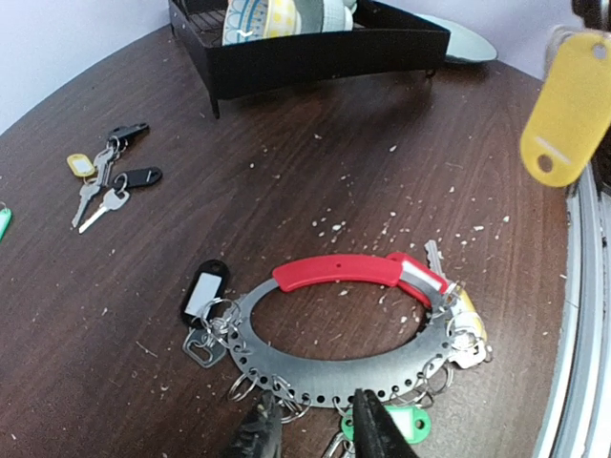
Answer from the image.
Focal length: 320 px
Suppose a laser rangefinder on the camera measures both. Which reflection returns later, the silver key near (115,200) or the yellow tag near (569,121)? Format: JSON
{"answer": "the silver key"}
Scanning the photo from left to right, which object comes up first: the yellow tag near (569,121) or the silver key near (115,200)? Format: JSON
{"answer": "the silver key"}
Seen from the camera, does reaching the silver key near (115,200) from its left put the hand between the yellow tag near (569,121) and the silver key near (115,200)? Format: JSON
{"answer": "no"}
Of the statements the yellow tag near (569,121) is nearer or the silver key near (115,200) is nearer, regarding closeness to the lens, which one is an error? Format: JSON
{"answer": "the silver key is nearer"}
